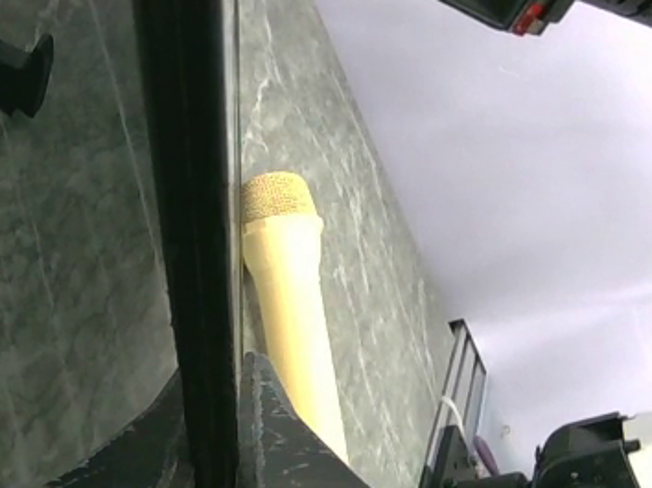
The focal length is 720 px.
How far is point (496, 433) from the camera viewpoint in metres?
0.794

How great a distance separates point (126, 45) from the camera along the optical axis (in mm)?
372

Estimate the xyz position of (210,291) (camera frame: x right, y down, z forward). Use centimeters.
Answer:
(-1.1, 0.5, 6.9)

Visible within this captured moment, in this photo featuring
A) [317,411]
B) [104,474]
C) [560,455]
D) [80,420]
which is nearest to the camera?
[104,474]

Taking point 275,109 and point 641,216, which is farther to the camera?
point 641,216

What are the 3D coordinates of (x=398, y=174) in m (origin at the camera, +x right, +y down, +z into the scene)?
(0.076, -0.074, 0.783)

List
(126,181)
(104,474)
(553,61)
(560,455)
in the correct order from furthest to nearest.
(553,61), (560,455), (126,181), (104,474)

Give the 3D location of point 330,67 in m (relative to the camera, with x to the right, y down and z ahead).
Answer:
(0.003, -0.165, 0.688)

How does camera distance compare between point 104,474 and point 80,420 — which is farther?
point 80,420

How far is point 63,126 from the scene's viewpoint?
30.6 cm

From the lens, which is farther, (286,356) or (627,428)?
(627,428)

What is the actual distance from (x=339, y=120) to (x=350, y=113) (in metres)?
0.043

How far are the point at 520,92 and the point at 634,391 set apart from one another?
0.353m

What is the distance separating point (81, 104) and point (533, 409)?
68.2 centimetres

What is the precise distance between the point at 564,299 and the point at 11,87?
65.8 centimetres

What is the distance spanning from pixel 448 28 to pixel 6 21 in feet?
1.679

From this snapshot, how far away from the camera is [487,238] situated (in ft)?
2.588

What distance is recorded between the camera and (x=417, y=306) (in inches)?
27.51

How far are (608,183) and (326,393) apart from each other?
1.580 feet

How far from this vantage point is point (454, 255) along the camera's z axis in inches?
31.60

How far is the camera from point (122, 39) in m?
0.372

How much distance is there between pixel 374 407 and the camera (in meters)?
0.522

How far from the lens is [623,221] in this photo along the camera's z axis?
0.754m
